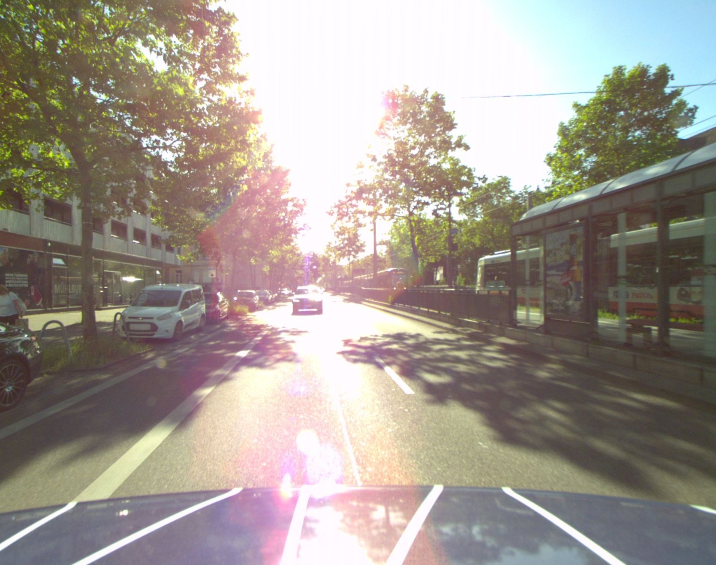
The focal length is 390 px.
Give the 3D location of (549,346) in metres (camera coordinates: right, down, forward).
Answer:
(3.81, 1.31, 8.51)

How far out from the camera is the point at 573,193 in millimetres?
25573

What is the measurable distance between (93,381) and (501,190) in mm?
57458

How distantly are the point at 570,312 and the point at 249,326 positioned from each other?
12.6m

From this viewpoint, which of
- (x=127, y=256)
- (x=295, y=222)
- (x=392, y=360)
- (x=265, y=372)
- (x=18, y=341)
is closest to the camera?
(x=18, y=341)

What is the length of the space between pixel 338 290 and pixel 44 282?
2202 inches

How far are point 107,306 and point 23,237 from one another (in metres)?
7.72

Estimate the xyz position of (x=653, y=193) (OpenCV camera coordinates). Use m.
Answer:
(4.19, -1.27, 6.31)

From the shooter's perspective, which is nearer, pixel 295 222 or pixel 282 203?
pixel 282 203

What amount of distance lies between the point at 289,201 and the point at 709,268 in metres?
19.3

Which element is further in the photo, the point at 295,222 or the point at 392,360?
the point at 295,222

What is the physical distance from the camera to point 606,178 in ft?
71.5

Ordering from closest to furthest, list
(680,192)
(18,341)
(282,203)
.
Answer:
(18,341) < (680,192) < (282,203)

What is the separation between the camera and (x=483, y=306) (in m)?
11.9

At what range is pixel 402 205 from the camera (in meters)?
19.2

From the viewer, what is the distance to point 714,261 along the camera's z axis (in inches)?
216

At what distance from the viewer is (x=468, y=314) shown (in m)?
12.9

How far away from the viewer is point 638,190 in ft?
22.7

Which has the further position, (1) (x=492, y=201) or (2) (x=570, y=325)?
(1) (x=492, y=201)

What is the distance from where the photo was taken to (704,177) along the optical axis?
5.60 meters

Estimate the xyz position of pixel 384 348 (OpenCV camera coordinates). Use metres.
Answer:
(0.63, 1.76, 10.63)

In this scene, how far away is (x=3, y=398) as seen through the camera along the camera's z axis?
15.1 feet

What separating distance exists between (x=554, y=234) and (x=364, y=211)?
13757 mm
